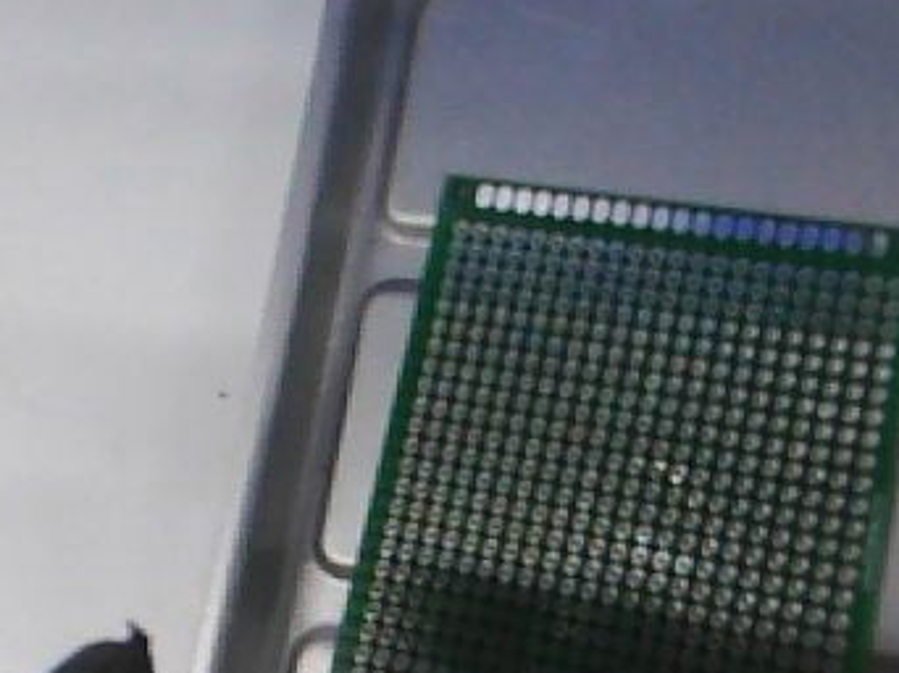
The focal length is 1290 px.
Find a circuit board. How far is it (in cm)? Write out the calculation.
Pixel: (632, 558)
Edge pixels: (375, 489), (879, 599)
Apparent span = sqrt((879 - 375)^2 + (599 - 489)^2) = 516 px
Real span: about 6.1 cm
Distance = focal length * real span / apparent span = 1290 * 6.1 / 516 = 15.2 cm
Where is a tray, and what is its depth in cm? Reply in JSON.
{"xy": [277, 558], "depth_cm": 16.1}
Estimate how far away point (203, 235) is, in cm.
18.0
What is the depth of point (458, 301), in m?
0.164
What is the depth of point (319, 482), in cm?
16.4
